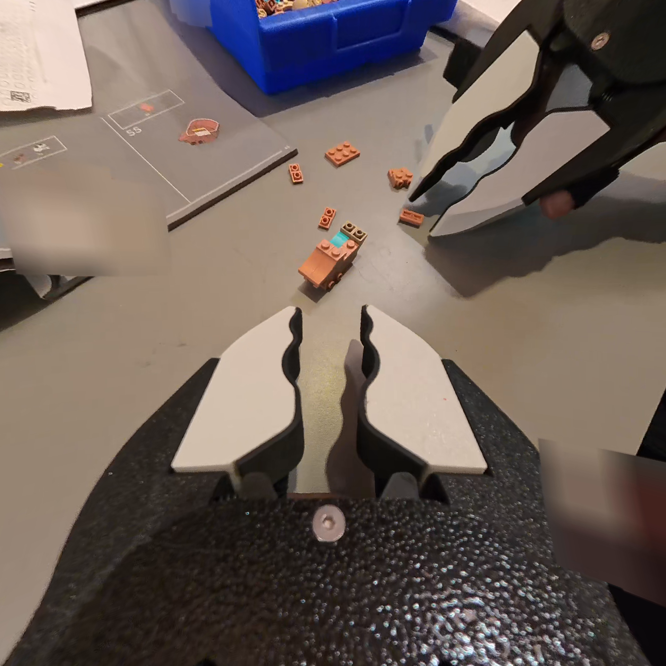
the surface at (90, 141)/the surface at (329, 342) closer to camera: the surface at (329, 342)
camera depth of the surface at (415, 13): 24.3 cm
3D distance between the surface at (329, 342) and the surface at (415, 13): 30.4 cm
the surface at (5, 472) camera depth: 13.0 cm
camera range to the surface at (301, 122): 23.8 cm
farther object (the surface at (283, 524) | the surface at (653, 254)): the surface at (653, 254)
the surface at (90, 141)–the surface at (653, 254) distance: 43.2 cm
